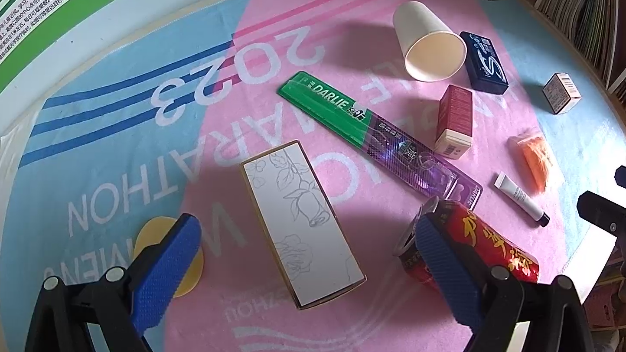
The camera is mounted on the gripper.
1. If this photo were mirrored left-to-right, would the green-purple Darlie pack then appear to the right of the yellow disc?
no
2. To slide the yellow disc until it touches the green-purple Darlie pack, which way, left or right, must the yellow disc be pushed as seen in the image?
right
